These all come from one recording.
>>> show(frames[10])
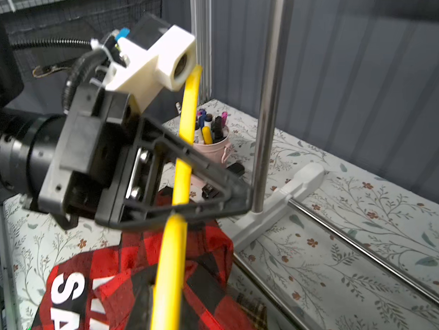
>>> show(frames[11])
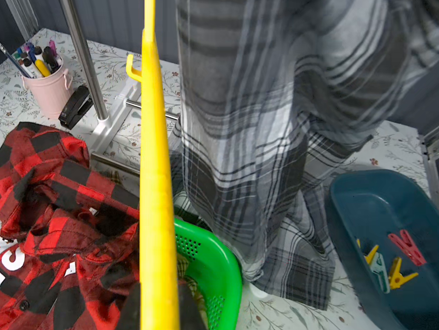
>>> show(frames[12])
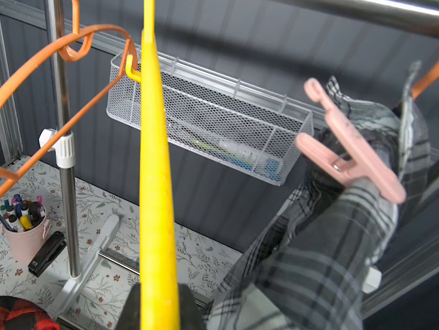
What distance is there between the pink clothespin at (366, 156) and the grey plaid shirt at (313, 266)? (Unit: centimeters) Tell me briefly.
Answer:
Roughly 6.9 centimetres.
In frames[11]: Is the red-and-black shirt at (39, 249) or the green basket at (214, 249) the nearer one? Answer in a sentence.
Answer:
The red-and-black shirt is closest.
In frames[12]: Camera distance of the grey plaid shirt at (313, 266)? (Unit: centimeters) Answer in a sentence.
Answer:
The depth is 13.3 centimetres.
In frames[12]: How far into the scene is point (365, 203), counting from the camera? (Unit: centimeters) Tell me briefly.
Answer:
15.4 centimetres or so.
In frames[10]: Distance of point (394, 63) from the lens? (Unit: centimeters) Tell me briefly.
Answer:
Approximately 49.7 centimetres.
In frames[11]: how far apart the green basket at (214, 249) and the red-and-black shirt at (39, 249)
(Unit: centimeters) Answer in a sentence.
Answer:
I'd say 22.5 centimetres.
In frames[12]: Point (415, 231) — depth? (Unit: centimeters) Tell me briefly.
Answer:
Roughly 65.4 centimetres from the viewpoint.
